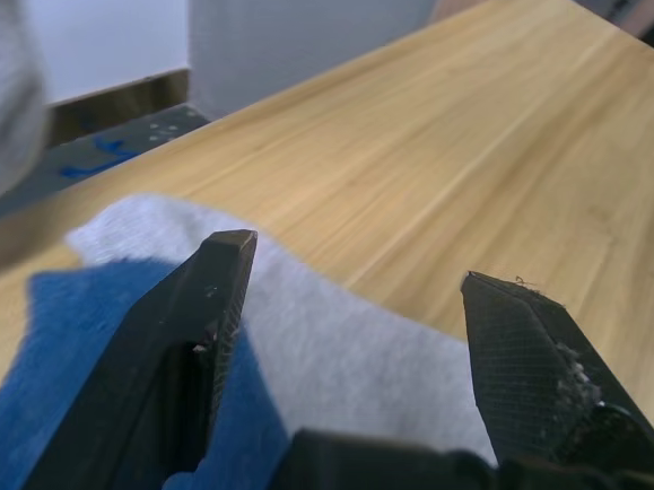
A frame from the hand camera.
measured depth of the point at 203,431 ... 7.0 centimeters
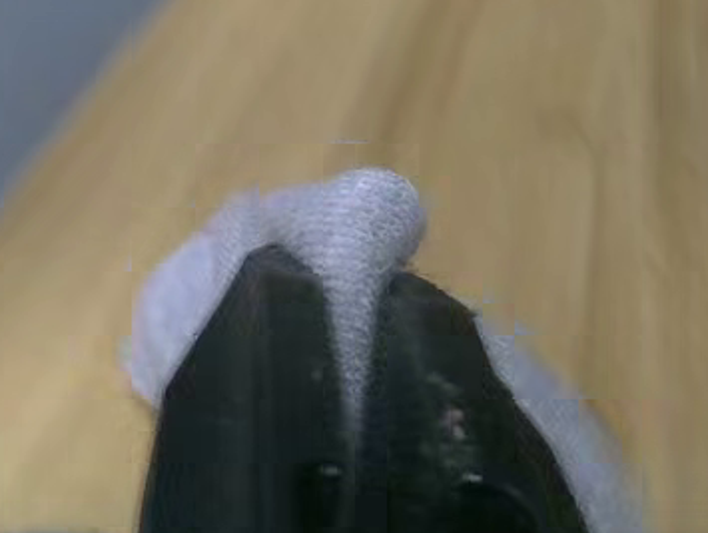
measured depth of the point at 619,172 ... 22.9 centimeters
